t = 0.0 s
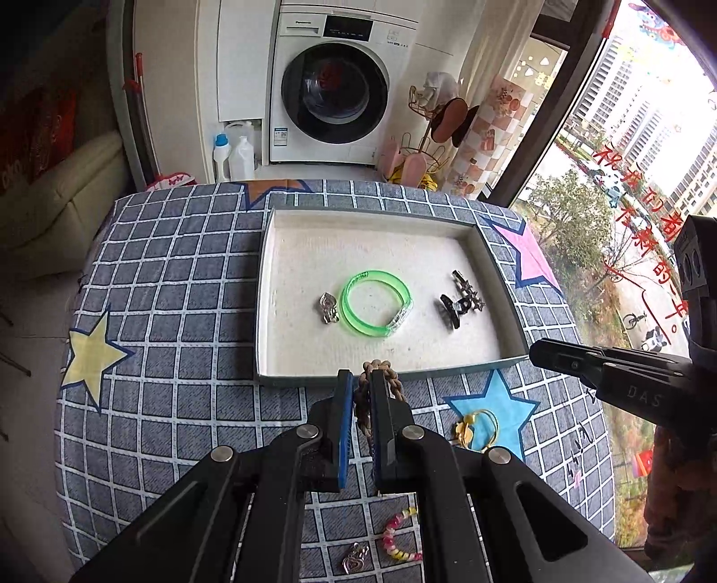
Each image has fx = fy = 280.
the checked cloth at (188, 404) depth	21 cm
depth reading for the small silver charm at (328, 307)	28 cm
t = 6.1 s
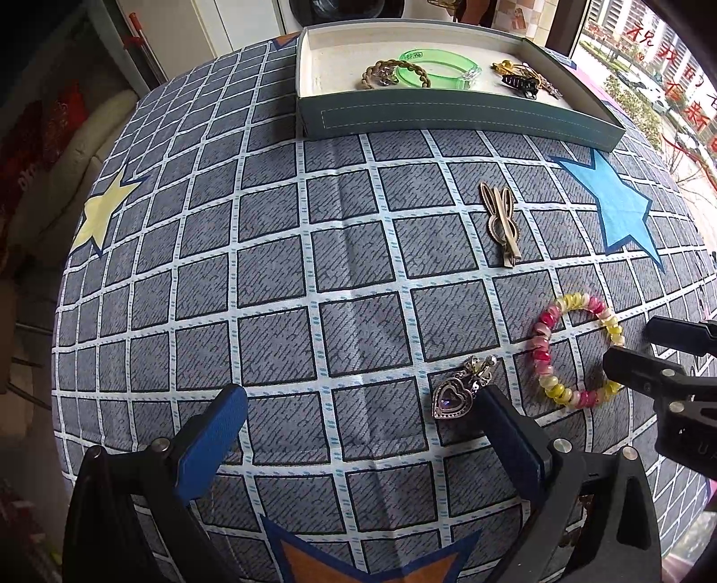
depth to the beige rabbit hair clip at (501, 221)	13 cm
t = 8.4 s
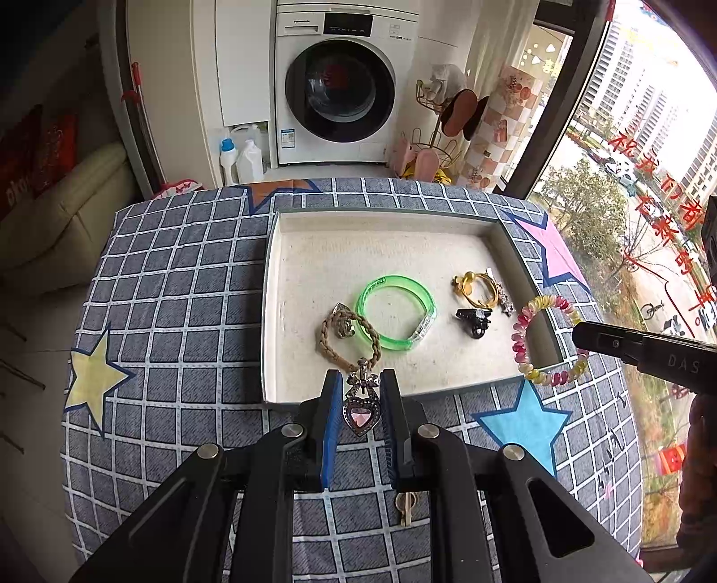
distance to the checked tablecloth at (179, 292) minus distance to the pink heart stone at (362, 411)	14 cm
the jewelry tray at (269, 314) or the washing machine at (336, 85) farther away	the washing machine
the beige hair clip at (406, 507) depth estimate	18 cm
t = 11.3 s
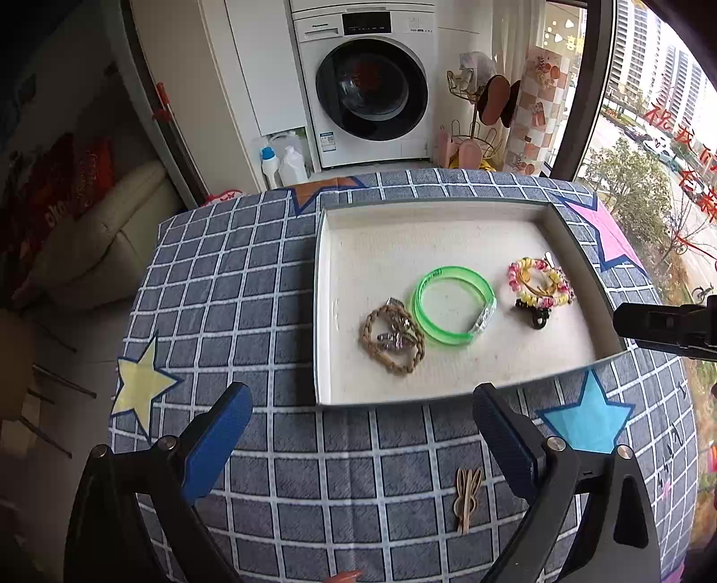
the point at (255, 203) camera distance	36 cm
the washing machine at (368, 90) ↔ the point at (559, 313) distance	112 cm
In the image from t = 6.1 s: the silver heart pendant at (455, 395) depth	11 cm
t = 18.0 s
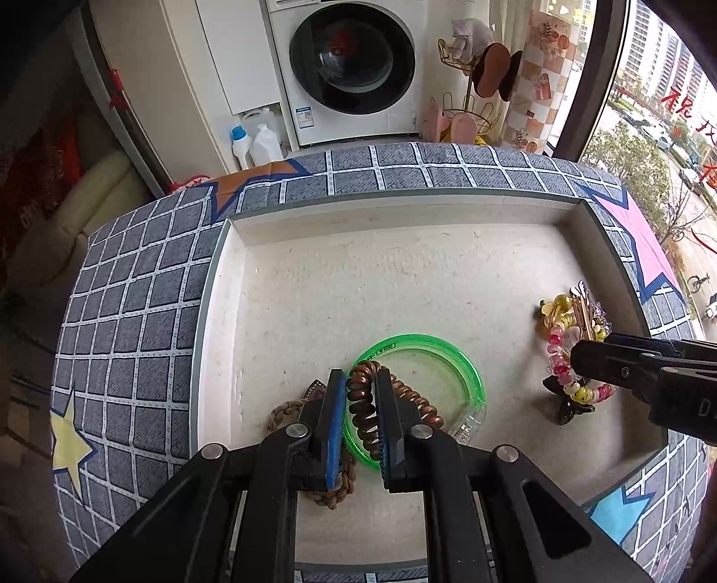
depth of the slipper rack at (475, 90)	71 cm
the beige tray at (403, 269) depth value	18 cm
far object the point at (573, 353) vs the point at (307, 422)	the point at (573, 353)
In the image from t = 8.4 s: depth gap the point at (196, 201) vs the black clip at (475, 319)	7 cm
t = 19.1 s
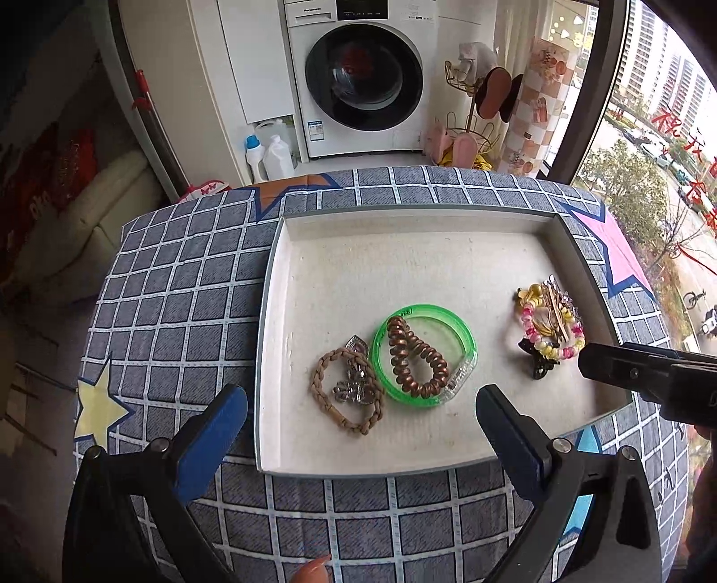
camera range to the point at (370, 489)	16 cm
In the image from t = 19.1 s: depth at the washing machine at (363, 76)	80 cm
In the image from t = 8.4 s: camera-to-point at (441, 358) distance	25 cm
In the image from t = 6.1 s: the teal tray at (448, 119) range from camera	15 cm
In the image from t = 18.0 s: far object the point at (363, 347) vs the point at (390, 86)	the point at (390, 86)
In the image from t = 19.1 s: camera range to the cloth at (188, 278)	25 cm
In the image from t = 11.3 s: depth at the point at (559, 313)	23 cm
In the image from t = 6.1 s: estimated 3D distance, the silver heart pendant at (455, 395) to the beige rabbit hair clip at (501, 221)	9 cm
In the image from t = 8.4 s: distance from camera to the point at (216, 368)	22 cm
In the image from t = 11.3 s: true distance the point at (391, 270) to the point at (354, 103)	109 cm
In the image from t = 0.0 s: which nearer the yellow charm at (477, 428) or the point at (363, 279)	the yellow charm at (477, 428)
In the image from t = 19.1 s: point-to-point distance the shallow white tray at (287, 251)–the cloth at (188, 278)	12 cm
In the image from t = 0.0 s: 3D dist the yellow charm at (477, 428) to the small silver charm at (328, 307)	20 cm
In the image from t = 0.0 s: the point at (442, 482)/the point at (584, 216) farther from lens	the point at (584, 216)
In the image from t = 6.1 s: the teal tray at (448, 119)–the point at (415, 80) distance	6 cm
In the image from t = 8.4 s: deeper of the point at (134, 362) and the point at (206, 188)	the point at (206, 188)
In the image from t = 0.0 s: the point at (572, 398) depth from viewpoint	29 cm
